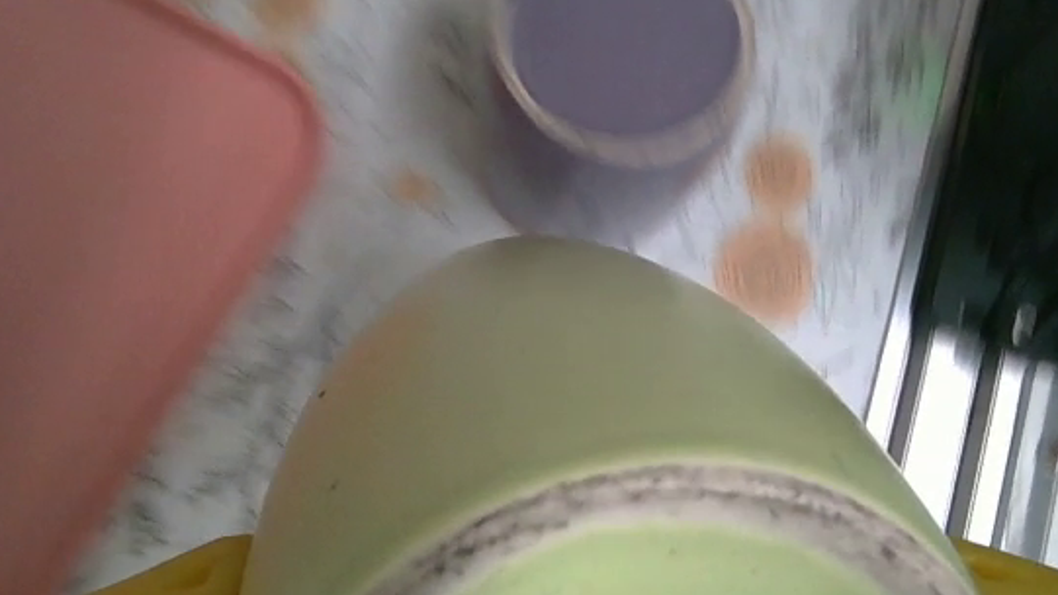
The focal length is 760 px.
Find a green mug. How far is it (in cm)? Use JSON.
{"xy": [607, 517], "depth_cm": 5.2}
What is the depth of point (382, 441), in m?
0.07
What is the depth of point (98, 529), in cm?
25.0
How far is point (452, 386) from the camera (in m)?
0.07
